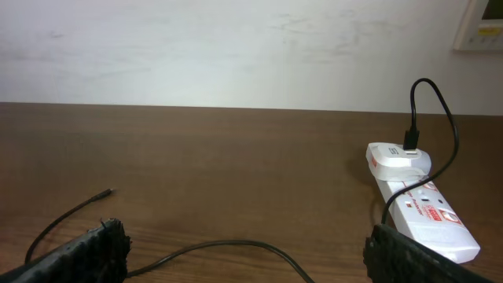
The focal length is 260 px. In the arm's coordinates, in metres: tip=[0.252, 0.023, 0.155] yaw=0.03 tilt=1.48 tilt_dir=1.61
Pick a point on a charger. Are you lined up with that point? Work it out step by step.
Charger: at (235, 243)
Spot straight below the gripper: below the image
Error right in the image ≈ -0.022 m
Error up in the image ≈ 0.131 m
Image right, in the arm's axes = (cos(yaw), sin(yaw)) = (cos(0.03), sin(0.03)) = (1.000, 0.030)
Image up, in the arm's axes = (-sin(yaw), cos(yaw)) = (-0.030, 1.000)
Move = error right * image right + error up * image up = -0.022 * (1.000, 0.030) + 0.131 * (-0.030, 1.000) = (-0.026, 0.130) m
Goal = tip + move = (0.252, 0.023) + (-0.026, 0.130) = (0.226, 0.153) m
Distance to move = sqrt((-0.026)^2 + 0.130^2) = 0.133 m
Lined up (within 0.02 m)? 0.133 >= 0.02, so no
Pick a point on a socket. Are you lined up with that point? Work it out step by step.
Socket: at (425, 208)
Spot straight below the gripper: below the image
Error right in the image ≈ 0.199 m
Error up in the image ≈ 0.153 m
Image right, in the arm's axes = (cos(yaw), sin(yaw)) = (cos(0.03), sin(0.03)) = (1.000, 0.030)
Image up, in the arm's axes = (-sin(yaw), cos(yaw)) = (-0.030, 1.000)
Move = error right * image right + error up * image up = 0.199 * (1.000, 0.030) + 0.153 * (-0.030, 1.000) = (0.194, 0.159) m
Goal = tip + move = (0.252, 0.023) + (0.194, 0.159) = (0.446, 0.182) m
Distance to move = sqrt(0.194^2 + 0.159^2) = 0.251 m
Lined up (within 0.02 m)? 0.251 >= 0.02, so no
